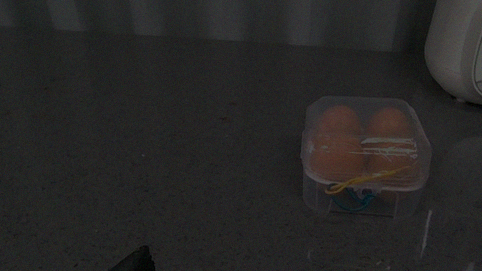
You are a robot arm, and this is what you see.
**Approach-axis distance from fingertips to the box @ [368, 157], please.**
about 19.5 centimetres

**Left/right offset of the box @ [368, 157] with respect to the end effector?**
5.5 centimetres to the right

